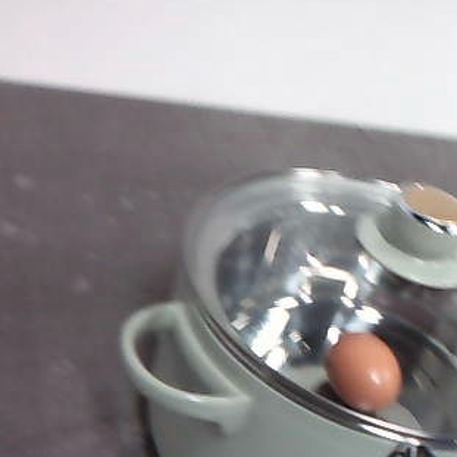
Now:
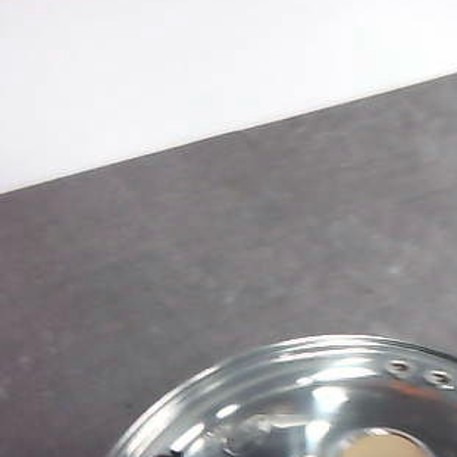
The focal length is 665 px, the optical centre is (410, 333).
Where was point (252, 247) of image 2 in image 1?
hidden
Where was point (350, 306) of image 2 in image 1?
hidden
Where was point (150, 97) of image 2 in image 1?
[302, 71]
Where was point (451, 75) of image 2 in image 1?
out of view
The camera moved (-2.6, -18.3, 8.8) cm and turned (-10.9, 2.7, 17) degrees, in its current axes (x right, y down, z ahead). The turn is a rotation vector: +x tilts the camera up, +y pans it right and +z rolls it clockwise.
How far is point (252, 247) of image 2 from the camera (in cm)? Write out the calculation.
In image 1: hidden, so can't triangulate
Estimated depth ≈ 61.6 cm
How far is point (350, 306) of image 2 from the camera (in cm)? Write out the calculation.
In image 1: hidden, so can't triangulate
Estimated depth ≈ 57.8 cm
